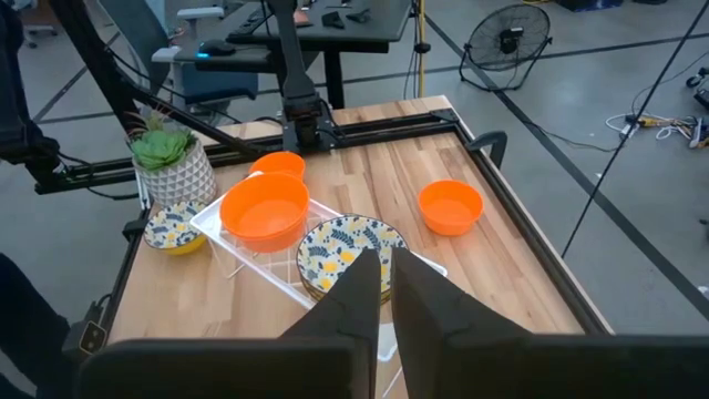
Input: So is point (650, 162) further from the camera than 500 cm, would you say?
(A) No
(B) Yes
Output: (A)
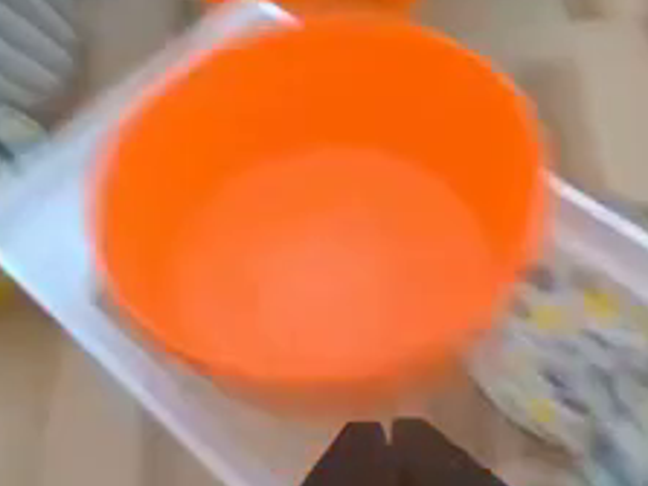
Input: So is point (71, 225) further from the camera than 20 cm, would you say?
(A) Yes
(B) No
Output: (A)
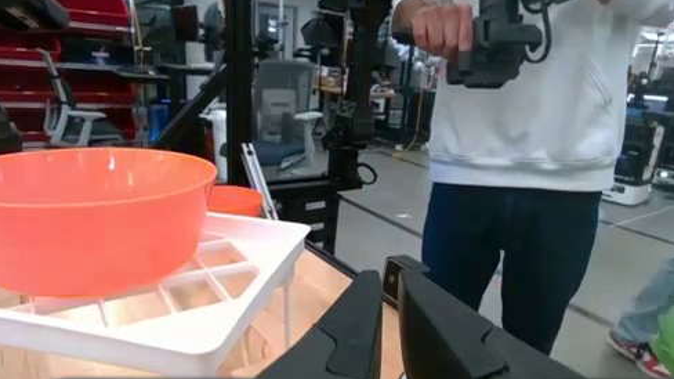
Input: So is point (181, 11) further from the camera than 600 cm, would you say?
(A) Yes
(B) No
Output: (B)
